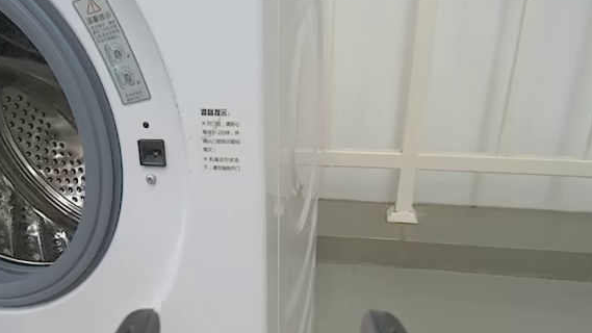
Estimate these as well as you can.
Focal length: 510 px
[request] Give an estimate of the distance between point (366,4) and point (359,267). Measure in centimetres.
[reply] Approx. 63.5 centimetres.
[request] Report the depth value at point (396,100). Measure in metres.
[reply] Approx. 1.404 metres.
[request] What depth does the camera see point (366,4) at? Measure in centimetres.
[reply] Approx. 136.7 centimetres.
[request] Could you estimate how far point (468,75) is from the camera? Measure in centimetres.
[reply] Approx. 139.4 centimetres.
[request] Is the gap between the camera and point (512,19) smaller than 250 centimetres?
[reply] Yep.
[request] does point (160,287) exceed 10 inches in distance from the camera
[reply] Yep.
